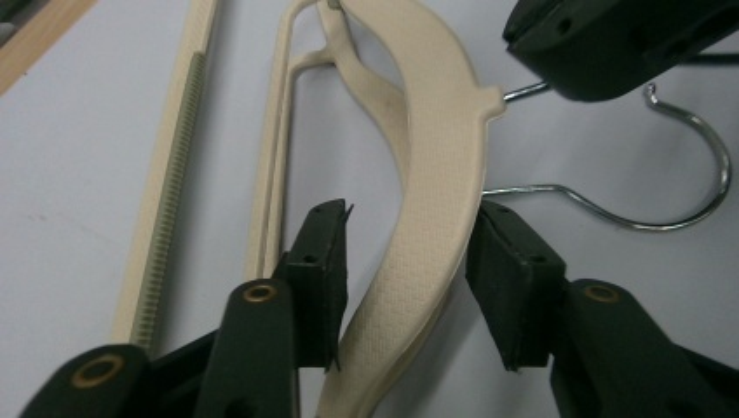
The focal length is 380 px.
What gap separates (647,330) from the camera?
5.9 centimetres

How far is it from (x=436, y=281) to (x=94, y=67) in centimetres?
22.7

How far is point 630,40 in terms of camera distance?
2.51 inches

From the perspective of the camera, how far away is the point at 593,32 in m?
0.063

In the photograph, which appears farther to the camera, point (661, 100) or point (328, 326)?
point (661, 100)

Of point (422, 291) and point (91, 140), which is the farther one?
point (91, 140)

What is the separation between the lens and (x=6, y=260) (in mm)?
168

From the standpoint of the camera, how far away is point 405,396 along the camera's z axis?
11.1cm

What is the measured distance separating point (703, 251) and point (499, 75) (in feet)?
0.287

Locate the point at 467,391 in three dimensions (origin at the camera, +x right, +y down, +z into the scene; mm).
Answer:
(28, 52, 108)

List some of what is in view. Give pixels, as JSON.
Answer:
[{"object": "wire hook", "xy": [649, 225]}]

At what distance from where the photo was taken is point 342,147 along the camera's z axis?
150 mm

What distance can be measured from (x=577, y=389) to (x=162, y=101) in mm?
201

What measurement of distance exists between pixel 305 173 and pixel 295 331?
0.302ft

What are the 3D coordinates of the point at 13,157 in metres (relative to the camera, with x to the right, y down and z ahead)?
(-0.185, -0.026, 0.194)

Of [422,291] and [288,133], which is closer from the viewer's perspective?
[422,291]

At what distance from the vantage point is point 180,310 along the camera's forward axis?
5.44 inches

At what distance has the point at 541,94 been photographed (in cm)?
13.9
